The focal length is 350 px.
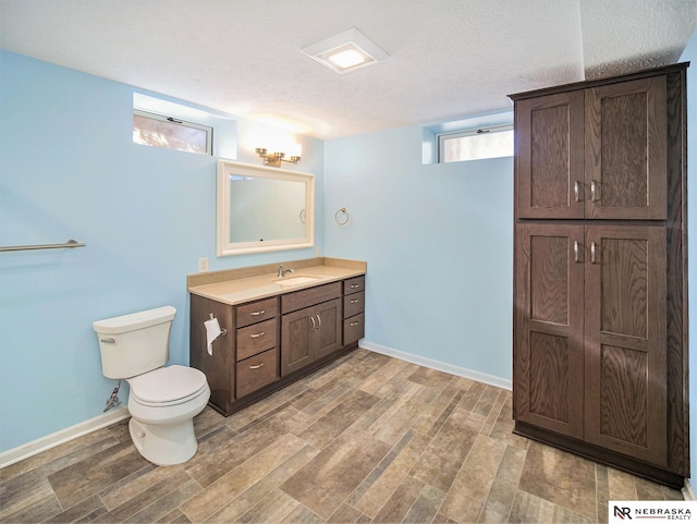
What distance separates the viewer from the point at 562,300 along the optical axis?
2.06 m

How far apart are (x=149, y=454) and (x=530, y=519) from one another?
2033mm

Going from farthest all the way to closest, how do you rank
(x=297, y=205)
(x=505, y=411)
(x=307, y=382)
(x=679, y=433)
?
(x=297, y=205), (x=307, y=382), (x=505, y=411), (x=679, y=433)

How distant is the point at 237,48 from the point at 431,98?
1417 mm

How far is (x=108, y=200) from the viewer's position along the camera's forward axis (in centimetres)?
230

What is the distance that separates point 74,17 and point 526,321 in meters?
2.85

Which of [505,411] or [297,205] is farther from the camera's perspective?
[297,205]

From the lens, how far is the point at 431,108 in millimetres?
2830

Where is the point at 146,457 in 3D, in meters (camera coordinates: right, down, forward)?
(-1.17, 1.13, 2.03)

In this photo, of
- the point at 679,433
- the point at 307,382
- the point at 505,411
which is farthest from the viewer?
the point at 307,382

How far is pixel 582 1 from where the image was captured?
137 centimetres

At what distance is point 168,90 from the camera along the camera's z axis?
8.02ft

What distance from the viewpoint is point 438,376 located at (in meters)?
3.17

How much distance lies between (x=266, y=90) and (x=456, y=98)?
1.39 meters

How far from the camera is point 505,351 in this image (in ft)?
9.63

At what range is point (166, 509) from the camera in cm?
168

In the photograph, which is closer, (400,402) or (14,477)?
(14,477)

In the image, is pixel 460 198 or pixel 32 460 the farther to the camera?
pixel 460 198

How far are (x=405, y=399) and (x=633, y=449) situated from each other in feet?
4.56

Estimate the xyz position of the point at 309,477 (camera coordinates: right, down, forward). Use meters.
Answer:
(-0.21, 1.17, 1.91)

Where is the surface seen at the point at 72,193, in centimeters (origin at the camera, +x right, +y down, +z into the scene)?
(-169, -42, 214)

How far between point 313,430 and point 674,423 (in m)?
2.00

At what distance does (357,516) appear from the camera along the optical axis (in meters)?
1.65
